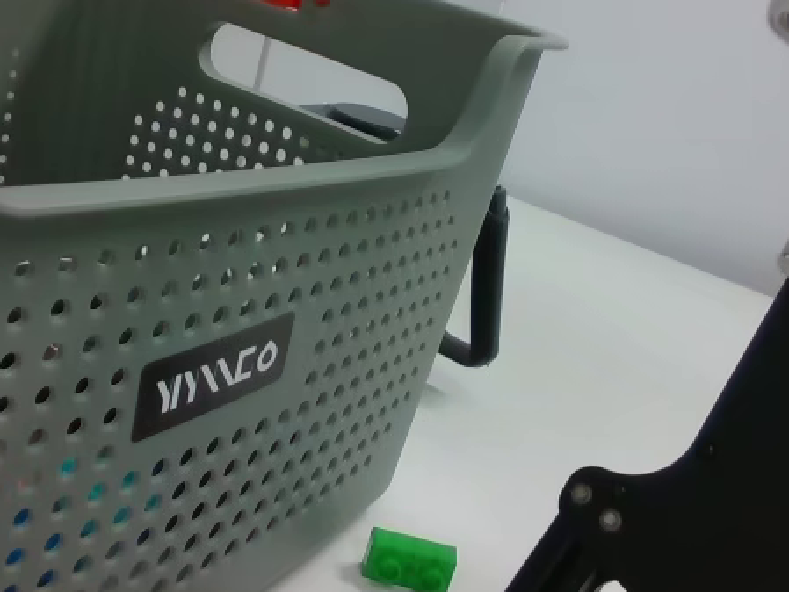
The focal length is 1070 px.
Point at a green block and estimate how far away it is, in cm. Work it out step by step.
Position in the image: (406, 561)
Edge pixels: (365, 552), (452, 573)
Apparent size = sqrt((452 - 365)^2 + (573 - 552)^2) = 89 px
Real size ≈ 3.2 cm
Distance = focal length * real size / apparent size = 1070 * 3.2 / 89 = 38.5 cm
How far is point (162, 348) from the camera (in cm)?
25.1
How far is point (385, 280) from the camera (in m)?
0.33
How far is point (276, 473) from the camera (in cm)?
32.0
